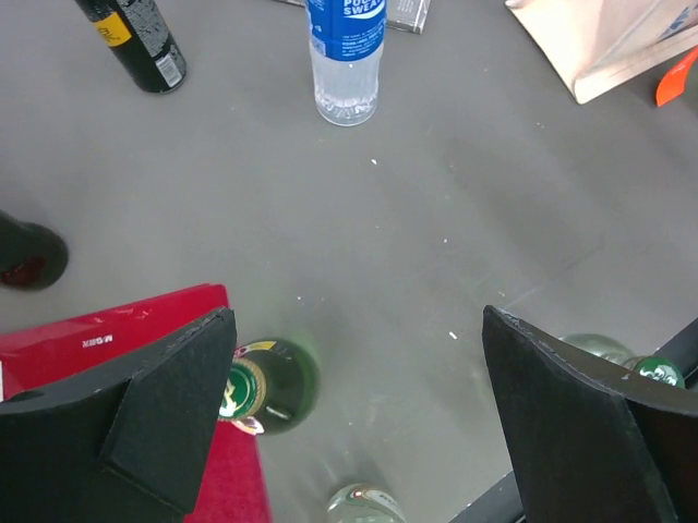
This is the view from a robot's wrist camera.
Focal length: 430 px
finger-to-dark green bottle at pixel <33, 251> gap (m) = 0.34
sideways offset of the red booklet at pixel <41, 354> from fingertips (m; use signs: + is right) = -0.27
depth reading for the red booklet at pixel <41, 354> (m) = 0.36
